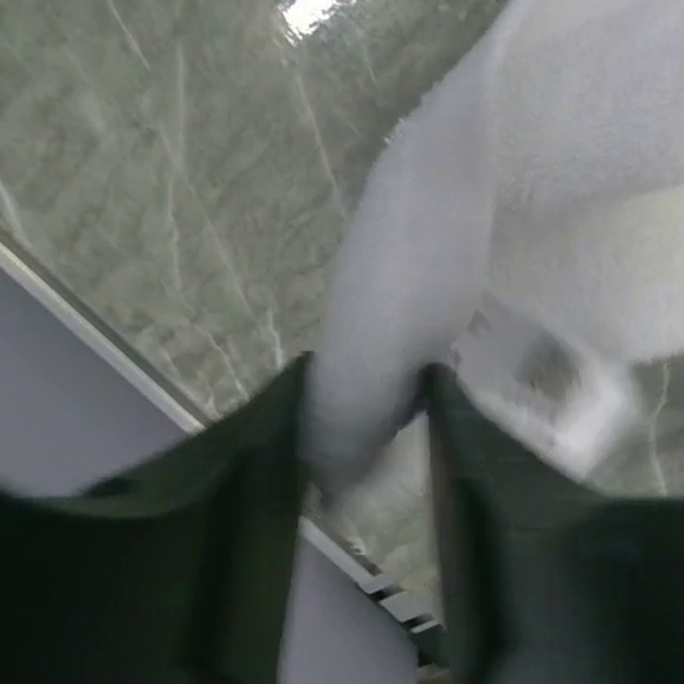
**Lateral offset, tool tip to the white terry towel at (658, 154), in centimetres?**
right 6.7 cm

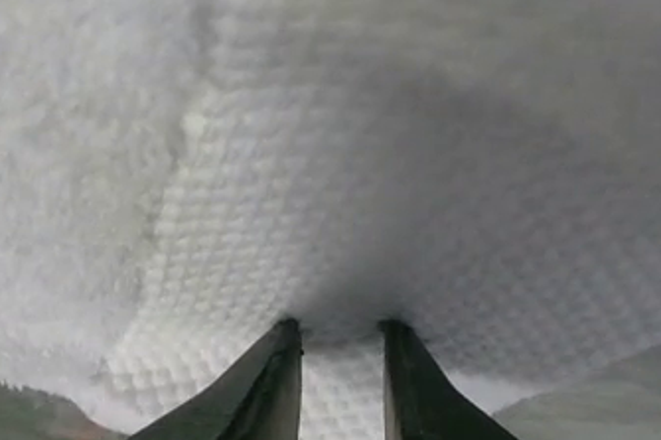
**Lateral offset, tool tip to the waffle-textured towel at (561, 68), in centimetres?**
right 2.8 cm

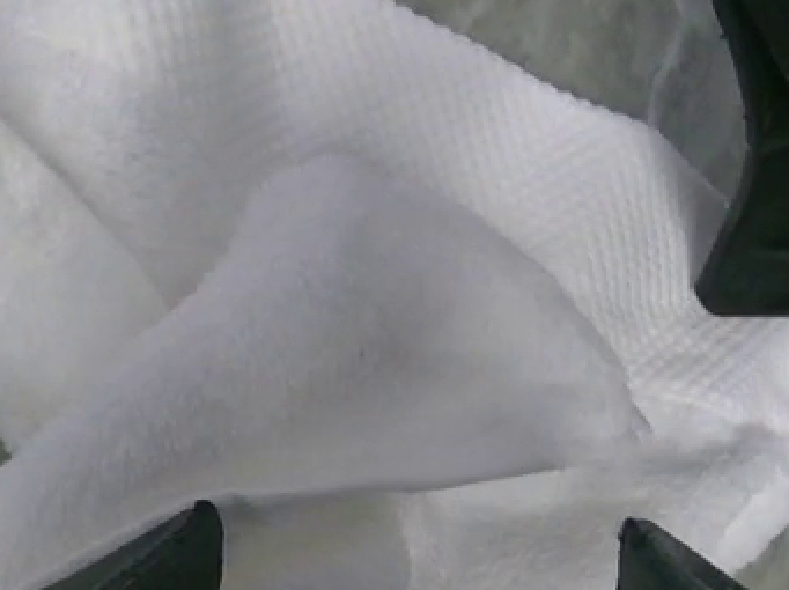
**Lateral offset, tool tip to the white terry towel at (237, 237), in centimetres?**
left 4.4 cm

